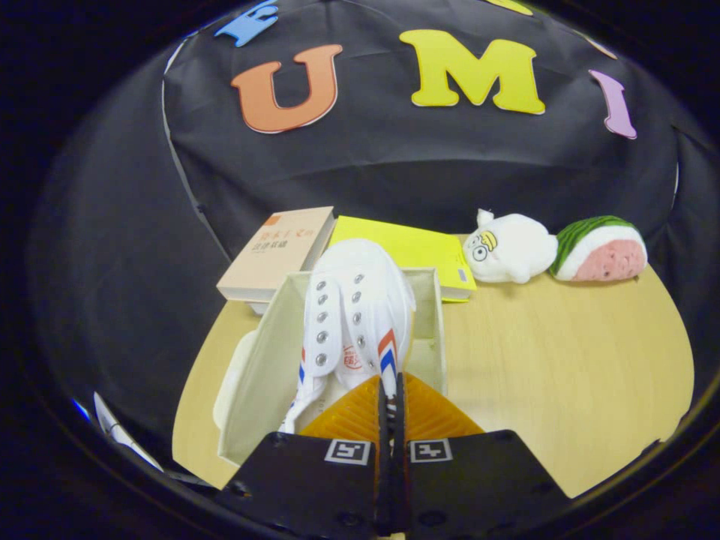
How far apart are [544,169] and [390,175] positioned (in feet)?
1.408

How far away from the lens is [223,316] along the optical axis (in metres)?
0.463

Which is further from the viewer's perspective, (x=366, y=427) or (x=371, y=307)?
(x=371, y=307)

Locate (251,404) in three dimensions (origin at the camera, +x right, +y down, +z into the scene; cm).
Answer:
(-11.9, 15.6, 19.4)

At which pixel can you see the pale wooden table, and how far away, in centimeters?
[565,360], 25.8 centimeters

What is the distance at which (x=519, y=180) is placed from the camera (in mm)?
498

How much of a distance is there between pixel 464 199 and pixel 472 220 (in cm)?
7.6

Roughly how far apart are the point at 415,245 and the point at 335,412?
0.393 meters

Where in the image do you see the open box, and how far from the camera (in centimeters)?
(265,360), 23.7 centimeters

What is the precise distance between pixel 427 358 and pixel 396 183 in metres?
0.475

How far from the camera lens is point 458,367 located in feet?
1.010

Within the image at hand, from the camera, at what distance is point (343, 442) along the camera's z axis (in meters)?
0.064

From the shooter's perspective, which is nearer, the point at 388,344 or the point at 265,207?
the point at 388,344

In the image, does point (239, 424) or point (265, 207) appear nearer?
point (239, 424)

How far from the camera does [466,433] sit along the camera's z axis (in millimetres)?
68

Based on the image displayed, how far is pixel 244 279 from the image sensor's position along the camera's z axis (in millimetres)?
375

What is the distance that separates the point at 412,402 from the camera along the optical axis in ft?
0.327

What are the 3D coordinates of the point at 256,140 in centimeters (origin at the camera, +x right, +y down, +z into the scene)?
(-28.6, -38.7, 50.4)

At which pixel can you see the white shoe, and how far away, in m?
(355, 314), 0.155 m

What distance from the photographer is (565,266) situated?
1.130ft
